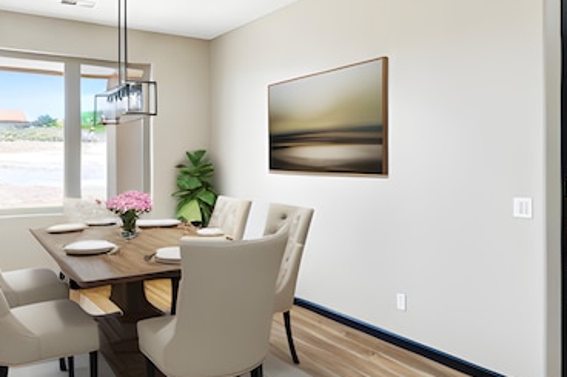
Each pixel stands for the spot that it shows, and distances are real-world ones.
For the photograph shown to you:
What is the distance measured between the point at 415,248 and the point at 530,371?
1.02m

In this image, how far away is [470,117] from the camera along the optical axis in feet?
10.2

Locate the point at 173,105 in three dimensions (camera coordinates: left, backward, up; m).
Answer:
(1.28, -6.00, 0.98)

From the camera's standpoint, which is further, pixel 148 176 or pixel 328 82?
pixel 148 176

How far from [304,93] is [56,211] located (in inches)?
113

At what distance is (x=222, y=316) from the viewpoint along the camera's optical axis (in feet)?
7.17

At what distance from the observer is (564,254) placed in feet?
9.30

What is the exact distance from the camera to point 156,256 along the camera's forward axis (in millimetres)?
2782

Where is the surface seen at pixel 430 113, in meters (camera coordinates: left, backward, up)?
(-0.98, -3.37, 0.51)

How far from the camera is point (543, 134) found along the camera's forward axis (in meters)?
2.71

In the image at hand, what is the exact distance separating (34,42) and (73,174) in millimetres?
1387

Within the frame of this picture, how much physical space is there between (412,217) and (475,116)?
2.78 feet

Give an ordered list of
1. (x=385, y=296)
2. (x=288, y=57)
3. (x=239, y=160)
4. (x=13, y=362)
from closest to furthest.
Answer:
1. (x=13, y=362)
2. (x=385, y=296)
3. (x=288, y=57)
4. (x=239, y=160)

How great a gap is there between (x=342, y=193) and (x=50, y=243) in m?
2.17

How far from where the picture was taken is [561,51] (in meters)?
2.77

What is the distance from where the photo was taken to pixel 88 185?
18.3 ft

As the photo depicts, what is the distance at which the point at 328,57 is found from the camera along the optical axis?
4290mm

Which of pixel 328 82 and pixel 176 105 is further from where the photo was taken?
pixel 176 105

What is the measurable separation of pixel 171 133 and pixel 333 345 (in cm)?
330

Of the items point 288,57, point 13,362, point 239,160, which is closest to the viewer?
point 13,362

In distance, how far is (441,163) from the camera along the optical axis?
10.9 ft

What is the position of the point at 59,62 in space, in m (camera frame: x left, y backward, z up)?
(2.34, -5.41, 1.33)

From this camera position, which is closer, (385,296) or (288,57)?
(385,296)
